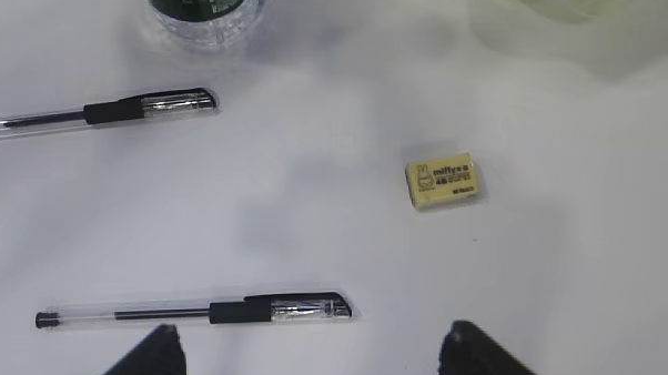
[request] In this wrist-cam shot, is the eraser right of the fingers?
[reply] Yes
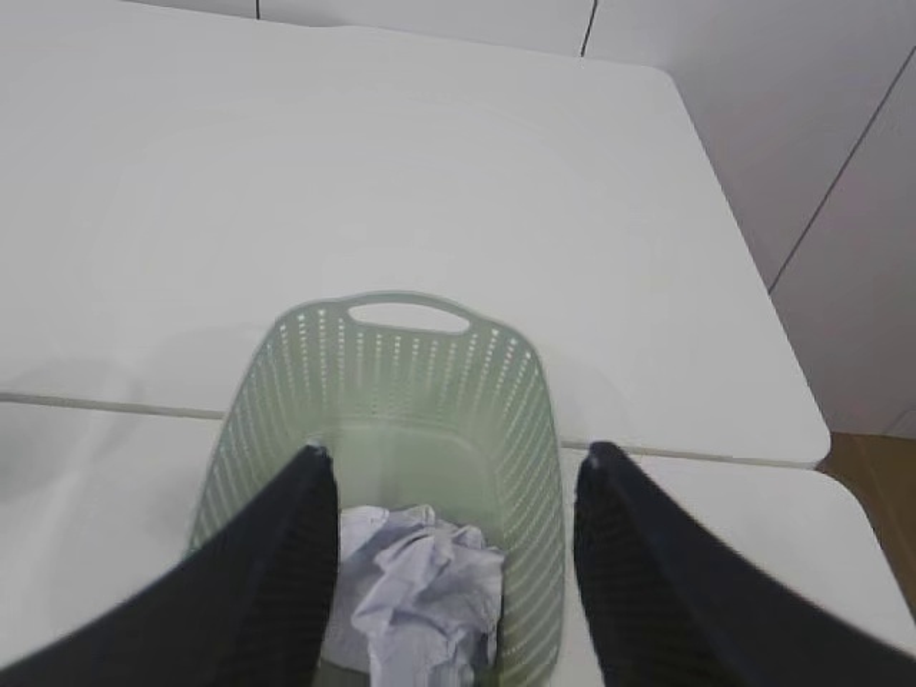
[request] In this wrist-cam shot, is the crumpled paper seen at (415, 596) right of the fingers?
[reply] No
